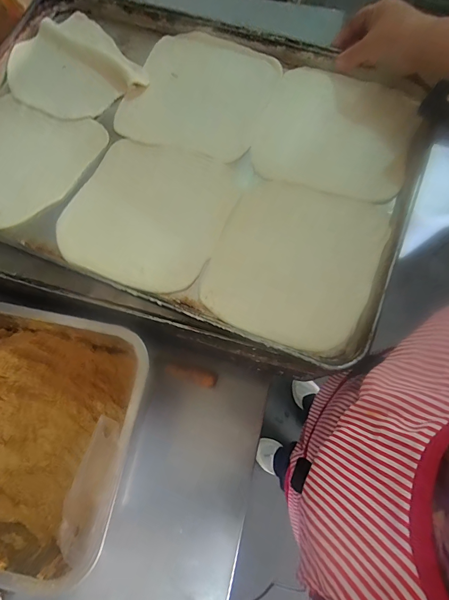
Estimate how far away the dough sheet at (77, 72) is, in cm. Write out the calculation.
Edges: (43, 18), (122, 95)
Actual span: about 15.8 cm
Span in pixels = sqrt((122 - 43)^2 + (95 - 18)^2) = 110 px
Focal length: about 330 px
Distance = focal length * actual span / span in pixels = 330 * 15.8 / 110 = 47.4 cm
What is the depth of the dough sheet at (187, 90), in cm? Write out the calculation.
Edges: (121, 100), (248, 148)
Actual span: about 19.0 cm
Span in pixels = sqrt((248 - 121)^2 + (148 - 100)^2) = 136 px
Distance = focal length * actual span / span in pixels = 330 * 19.0 / 136 = 46.1 cm
